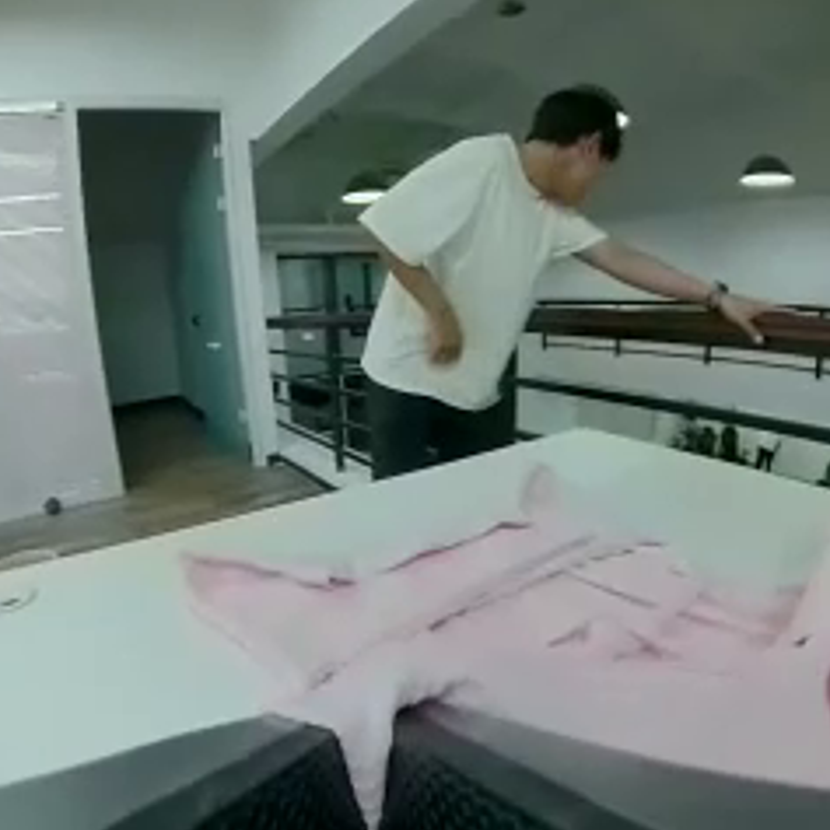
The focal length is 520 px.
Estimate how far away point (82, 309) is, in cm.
274.4
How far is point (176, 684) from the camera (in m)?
0.364
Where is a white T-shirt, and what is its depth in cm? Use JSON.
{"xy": [467, 218], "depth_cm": 106.9}
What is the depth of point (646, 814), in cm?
5.8
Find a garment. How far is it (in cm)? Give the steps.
Pixel: (411, 432)
Edges: (369, 430), (513, 430)
Apparent size = 513 - 369 = 144 px
Actual size ≈ 39.0 cm
Depth = focal length × actual size / apparent size = 520 × 39.0 / 144 = 140.8 cm
